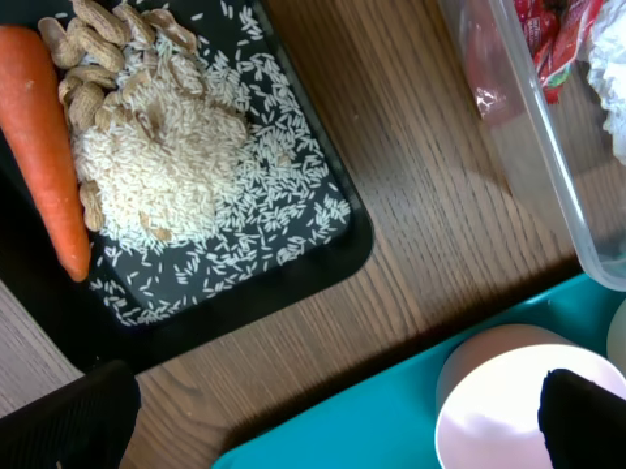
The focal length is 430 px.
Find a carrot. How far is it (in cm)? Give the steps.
Pixel: (18, 77)
Edge pixels: (2, 26), (85, 277)
Span in the image = √((85 - 2)² + (277 - 26)²) = 264 px
True span ≈ 13.3 cm
Depth = focal length × true span / span in the image = 430 × 13.3 / 264 = 21.7 cm
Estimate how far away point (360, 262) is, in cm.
24.7
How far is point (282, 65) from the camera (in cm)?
22.5
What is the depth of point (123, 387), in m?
0.089
